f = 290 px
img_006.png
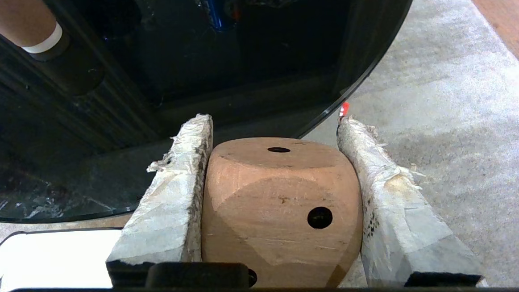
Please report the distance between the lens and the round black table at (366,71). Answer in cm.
33.1 centimeters.
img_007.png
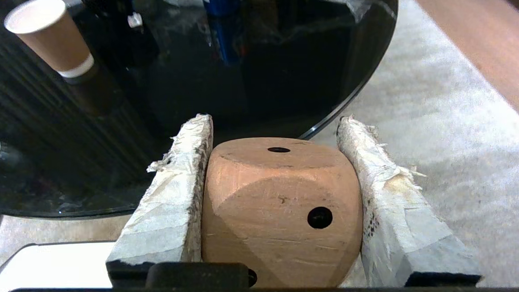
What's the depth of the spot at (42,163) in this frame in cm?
36.3 centimeters.
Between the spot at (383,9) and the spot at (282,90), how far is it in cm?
23.7 centimeters.
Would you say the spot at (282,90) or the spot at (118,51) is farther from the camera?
The spot at (118,51).
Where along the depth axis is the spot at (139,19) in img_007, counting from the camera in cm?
50.7 centimeters.
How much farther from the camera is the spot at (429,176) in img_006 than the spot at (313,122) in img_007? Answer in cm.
34.6 centimeters.
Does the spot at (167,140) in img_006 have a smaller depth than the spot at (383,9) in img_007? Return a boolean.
True
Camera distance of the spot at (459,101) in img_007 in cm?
89.1 centimeters.
